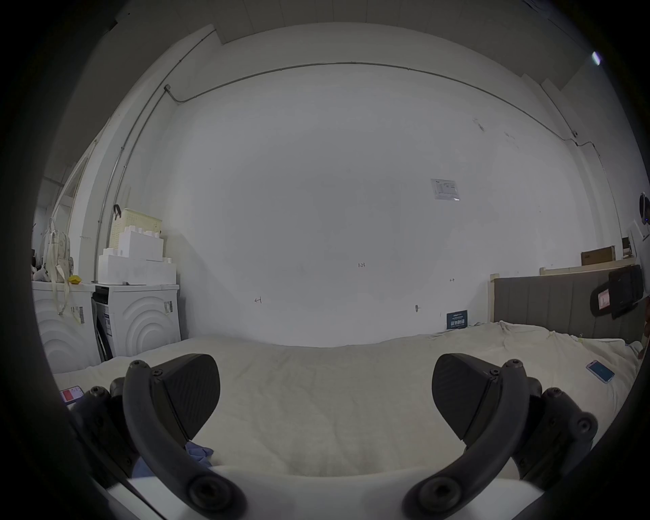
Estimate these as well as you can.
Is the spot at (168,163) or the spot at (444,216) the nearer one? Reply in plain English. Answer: The spot at (444,216) is nearer.
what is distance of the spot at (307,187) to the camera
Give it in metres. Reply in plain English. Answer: Close to 1.189 m.
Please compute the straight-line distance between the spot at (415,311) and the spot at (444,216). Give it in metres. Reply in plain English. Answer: Approximately 0.657 m.
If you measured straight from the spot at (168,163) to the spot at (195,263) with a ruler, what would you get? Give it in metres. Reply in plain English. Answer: Approximately 1.178 m.
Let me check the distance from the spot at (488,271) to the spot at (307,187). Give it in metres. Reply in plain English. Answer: Close to 1.404 m.
